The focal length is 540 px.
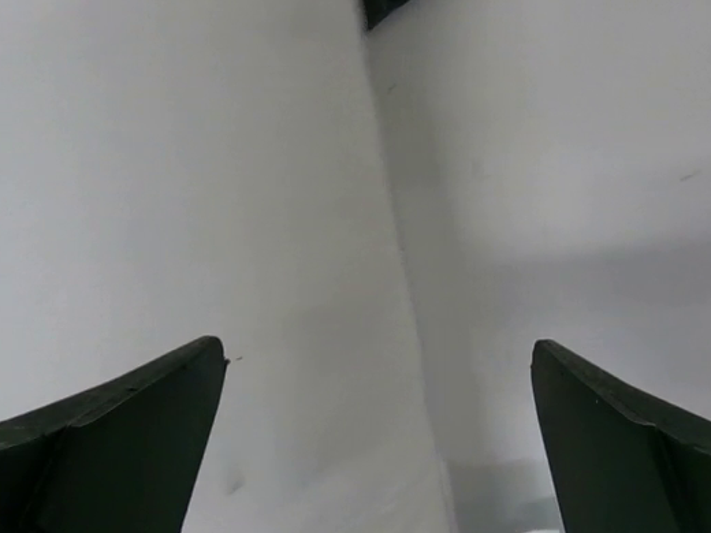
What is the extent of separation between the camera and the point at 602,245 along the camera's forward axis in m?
0.311

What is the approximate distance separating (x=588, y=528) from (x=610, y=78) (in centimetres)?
27.9

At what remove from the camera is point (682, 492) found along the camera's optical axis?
0.218ft

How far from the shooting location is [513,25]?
0.313 m

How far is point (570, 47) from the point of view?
30.7 cm

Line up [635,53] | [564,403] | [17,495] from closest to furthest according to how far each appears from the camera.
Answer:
[17,495] → [564,403] → [635,53]

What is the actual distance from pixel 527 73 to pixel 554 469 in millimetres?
256

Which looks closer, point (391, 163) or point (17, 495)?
point (17, 495)

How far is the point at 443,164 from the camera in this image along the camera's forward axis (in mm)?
328

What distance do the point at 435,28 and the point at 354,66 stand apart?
0.054 metres

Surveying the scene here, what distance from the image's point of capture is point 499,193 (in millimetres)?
322

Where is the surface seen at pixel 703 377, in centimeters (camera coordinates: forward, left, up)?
(30.3, -20.9, -6.7)

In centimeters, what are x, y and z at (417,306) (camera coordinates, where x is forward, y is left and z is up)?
(33.9, -4.0, -2.6)

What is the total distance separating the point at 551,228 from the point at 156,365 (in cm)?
25.9

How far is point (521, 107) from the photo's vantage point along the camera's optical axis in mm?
316

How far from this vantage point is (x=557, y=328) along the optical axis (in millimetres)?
320

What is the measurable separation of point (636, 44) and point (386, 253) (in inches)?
7.50

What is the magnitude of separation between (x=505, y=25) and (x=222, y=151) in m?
0.180

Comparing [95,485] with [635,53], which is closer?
[95,485]

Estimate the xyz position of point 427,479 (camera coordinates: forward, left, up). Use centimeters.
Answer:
(33.8, -4.6, -13.7)

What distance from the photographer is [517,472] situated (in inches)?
13.06

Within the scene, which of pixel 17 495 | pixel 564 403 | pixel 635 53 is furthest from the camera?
pixel 635 53

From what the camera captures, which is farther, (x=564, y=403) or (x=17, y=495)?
(x=564, y=403)
